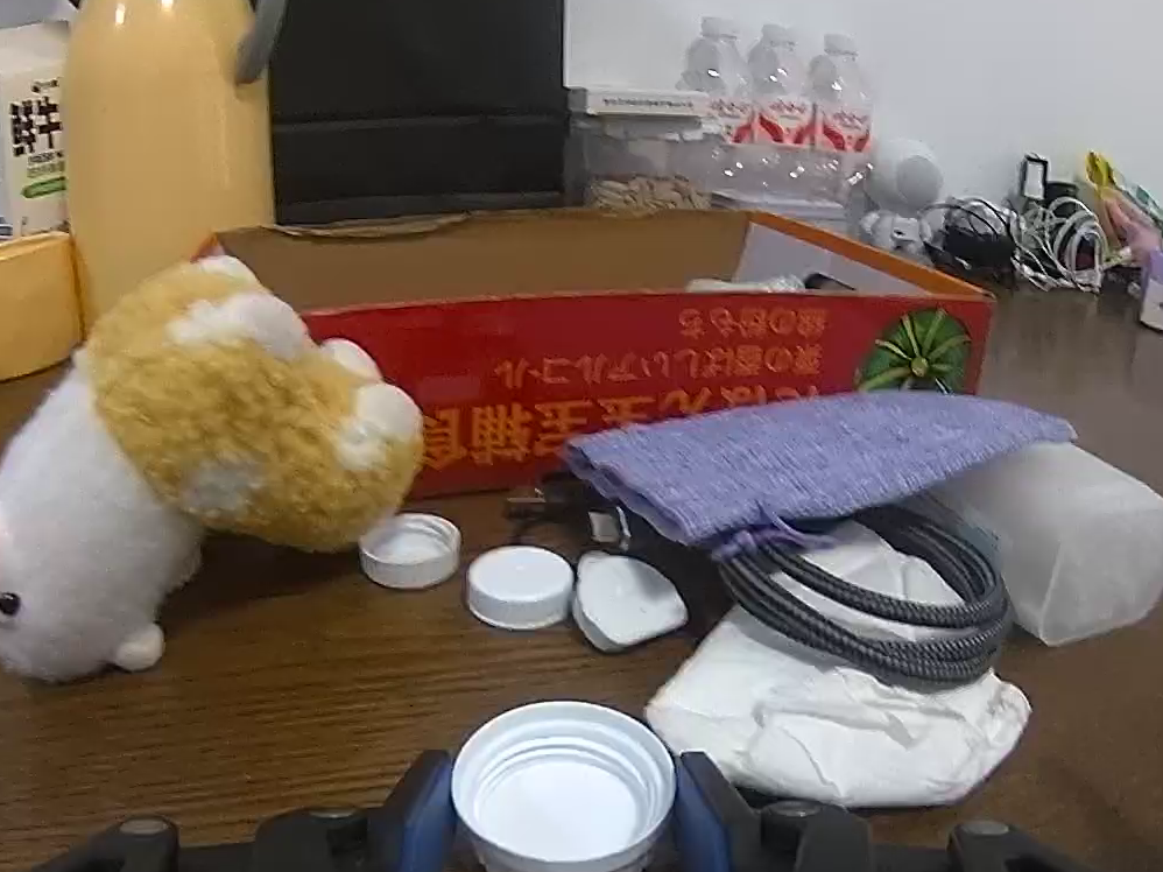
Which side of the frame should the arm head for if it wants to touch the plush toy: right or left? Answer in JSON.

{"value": "left"}

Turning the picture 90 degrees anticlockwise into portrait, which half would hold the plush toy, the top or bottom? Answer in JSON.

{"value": "bottom"}

